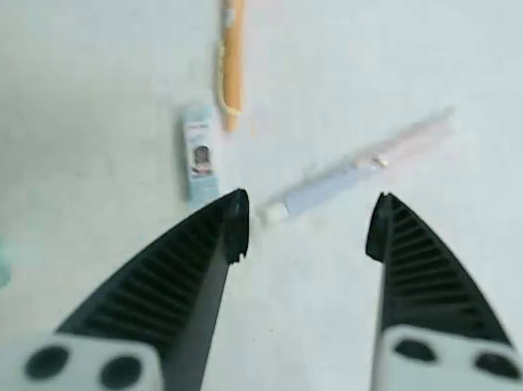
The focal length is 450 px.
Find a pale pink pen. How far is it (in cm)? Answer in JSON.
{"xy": [423, 133], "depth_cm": 30.8}
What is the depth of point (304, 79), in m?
0.305
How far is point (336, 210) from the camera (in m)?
0.301
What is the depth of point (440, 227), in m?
0.303
